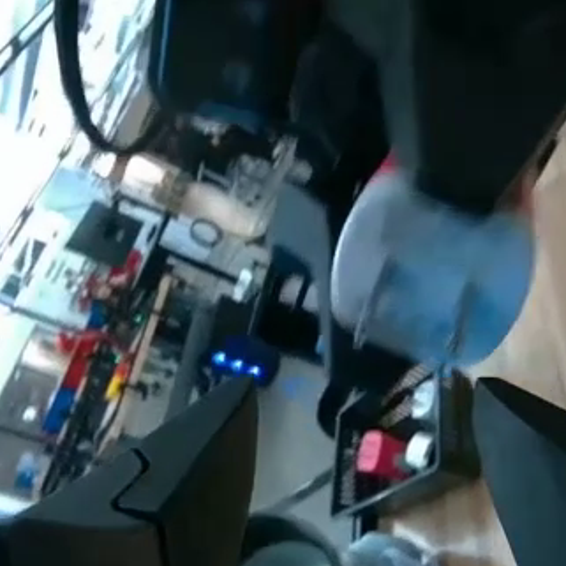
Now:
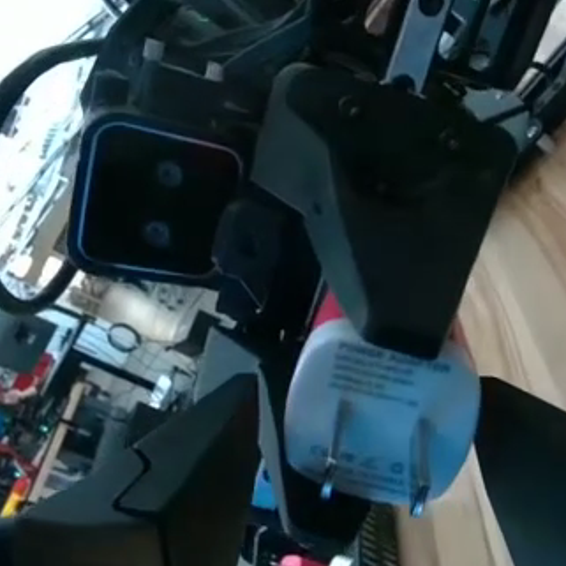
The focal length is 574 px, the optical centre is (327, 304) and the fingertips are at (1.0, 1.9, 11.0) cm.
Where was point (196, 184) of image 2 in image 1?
[276, 23]
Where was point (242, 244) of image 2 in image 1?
[318, 89]
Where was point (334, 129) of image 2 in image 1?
out of view
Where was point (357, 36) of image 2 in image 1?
out of view
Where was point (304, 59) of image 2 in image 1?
out of view
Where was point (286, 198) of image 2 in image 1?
[363, 40]
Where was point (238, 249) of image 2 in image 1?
[315, 94]
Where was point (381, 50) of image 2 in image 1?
out of view
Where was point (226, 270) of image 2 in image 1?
[303, 117]
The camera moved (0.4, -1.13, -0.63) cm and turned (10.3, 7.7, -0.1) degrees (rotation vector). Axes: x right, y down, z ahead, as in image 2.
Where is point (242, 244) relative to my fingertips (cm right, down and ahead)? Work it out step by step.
Match in image 1: (318, 89)
Lens distortion: small
With the camera's turn undone = (318, 89) rotated by (-10.3, -7.7, 0.1) degrees = (243, 199)
Shift in y = 199 - 244 = -45 px
Pixels from centre = 199 - 304 = -105 px
Depth = (focal length * move down - pixels from centre * move ahead) / shift = (574 * (-1.13) - (-105) * (-0.63)) / (-45) = (-648.62 - 66.15) / (-45) = -714.77 / (-45) = 15.9 cm
Right of the camera = (x - centre x) * depth / focal length = (242 - 327) * 15.9 / 574 = -2.4 cm
Down from the camera = (y - centre y) * depth / focal length = (244 - 304) * 15.9 / 574 = -1.7 cm
From the fingertips = (right, down, depth) - fingertips = (-2.4, -1.7, 15.9) - (1.0, 1.9, 11.0) = (-3.4, -3.6, 4.9) cm
Would the fingertips close on that exact spot? no
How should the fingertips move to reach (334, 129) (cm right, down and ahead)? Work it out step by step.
Match in image 1: out of view, so can't triangulate
Estimated depth ~ 12.9 cm
Right of the camera = (x - centre x) * depth / focal length = (334 - 327) * 12.9 / 574 = 0.2 cm
Down from the camera = (y - centre y) * depth / focal length = (129 - 304) * 12.9 / 574 = -3.9 cm
From the fingertips = (right, down, depth) - fingertips = (0.2, -3.9, 12.9) - (1.0, 1.9, 11.0) = (-0.8, -5.8, 1.9) cm
Would the fingertips close on that exact spot? no
